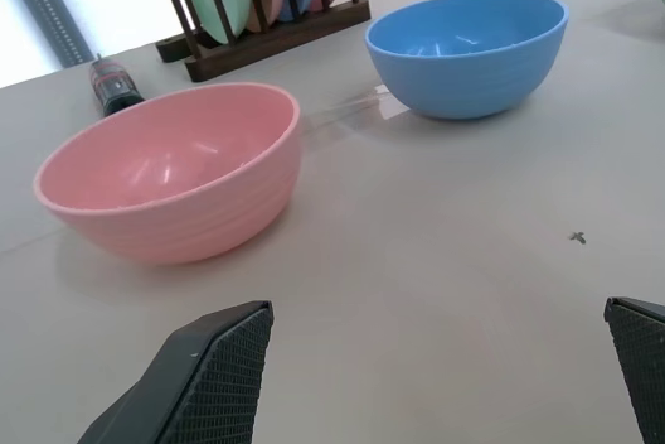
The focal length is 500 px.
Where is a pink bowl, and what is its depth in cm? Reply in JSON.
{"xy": [170, 172], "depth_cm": 33.2}
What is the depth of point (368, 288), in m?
0.236
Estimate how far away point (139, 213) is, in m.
0.223
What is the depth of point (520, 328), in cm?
20.1
